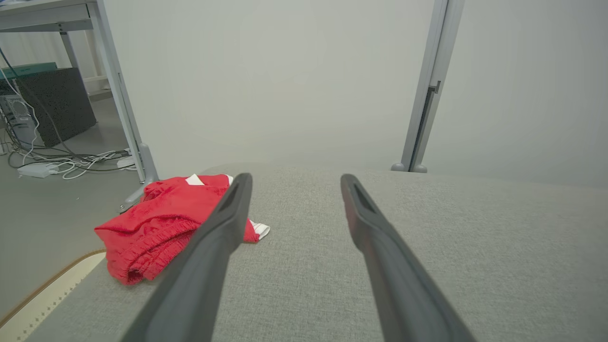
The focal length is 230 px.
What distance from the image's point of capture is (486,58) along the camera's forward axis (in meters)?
0.594

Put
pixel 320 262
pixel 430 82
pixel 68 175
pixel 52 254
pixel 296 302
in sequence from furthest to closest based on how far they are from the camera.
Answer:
1. pixel 68 175
2. pixel 52 254
3. pixel 430 82
4. pixel 320 262
5. pixel 296 302

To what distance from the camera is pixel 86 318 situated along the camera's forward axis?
0.218 metres

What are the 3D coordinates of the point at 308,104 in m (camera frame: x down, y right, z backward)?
(-0.188, 0.015, -0.739)

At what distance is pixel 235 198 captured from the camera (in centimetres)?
8.5

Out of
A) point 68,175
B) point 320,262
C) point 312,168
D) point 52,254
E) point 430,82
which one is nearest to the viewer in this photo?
point 320,262

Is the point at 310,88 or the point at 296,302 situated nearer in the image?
the point at 296,302

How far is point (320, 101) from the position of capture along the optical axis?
2.382ft

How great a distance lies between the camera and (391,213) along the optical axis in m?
0.335

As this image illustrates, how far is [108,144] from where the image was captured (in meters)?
1.526

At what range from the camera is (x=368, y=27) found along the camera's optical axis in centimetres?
61.4

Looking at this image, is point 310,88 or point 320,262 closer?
point 320,262

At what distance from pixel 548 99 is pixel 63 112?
2.531m

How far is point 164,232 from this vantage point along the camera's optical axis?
0.265m

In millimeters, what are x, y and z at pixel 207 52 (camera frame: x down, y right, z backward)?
(-347, -297, -719)

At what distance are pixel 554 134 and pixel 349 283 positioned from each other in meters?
0.812

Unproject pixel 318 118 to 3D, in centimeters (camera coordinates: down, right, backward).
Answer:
(-14.6, 5.1, -75.3)

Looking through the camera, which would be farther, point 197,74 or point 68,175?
point 68,175

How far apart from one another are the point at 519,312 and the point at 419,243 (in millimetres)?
105

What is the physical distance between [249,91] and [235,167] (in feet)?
1.132

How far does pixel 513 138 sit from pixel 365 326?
0.763 meters

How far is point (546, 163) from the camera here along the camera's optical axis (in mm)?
680

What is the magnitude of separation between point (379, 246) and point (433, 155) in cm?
77.4
